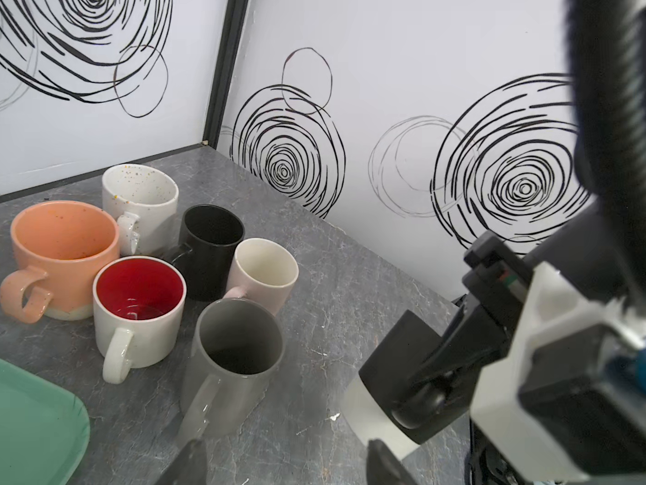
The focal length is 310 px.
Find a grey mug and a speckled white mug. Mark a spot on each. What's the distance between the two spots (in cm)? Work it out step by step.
Grey mug: at (251, 350), depth ≈ 32.7 cm
Speckled white mug: at (150, 215), depth ≈ 38.2 cm
Offset in the image plane ≈ 19.5 cm
Depth offset = 38.2 - 32.7 = 5.5 cm
Straight-line distance = √(offset in the image plane² + depth offset²) = √(19.5² + 5.5²) = 20.3 cm
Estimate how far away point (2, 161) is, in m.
0.435
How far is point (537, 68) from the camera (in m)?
0.507
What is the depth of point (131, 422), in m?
0.296
